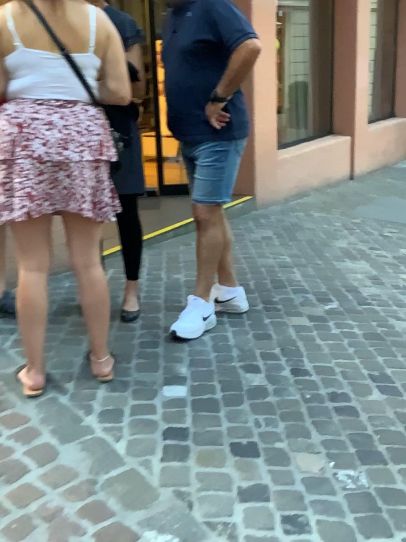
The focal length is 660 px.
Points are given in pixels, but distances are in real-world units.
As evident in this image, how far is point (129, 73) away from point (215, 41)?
42 cm

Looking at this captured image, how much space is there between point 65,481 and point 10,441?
0.97 feet

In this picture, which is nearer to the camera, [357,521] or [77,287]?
[357,521]

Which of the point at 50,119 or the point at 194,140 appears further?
the point at 194,140

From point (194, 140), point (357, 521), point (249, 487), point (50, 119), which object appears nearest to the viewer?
point (357, 521)

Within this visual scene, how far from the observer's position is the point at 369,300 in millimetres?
3540

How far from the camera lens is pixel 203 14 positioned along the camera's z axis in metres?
2.70

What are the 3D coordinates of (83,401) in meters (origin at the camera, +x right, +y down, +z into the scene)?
(-0.41, 0.45, 2.33)

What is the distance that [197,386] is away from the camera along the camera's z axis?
97.4 inches

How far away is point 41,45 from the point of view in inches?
82.6

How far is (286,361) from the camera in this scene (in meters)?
2.72

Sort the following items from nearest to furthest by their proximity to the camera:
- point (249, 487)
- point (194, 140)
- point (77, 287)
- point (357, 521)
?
1. point (357, 521)
2. point (249, 487)
3. point (77, 287)
4. point (194, 140)

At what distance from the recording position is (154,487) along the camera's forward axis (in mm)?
1865

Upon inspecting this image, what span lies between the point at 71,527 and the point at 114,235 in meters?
1.58

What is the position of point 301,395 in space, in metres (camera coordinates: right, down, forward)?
(0.36, 0.45, 2.42)

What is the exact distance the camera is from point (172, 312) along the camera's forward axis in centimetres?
324

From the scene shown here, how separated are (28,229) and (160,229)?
2.61 meters

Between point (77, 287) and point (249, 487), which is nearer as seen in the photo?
point (249, 487)

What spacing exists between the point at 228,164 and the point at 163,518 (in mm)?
1605

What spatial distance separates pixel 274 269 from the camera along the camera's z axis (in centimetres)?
400

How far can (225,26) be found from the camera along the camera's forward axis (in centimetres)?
268

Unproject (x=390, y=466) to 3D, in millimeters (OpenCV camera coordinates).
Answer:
(560, 579, 1999)

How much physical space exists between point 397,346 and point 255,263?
1.35m
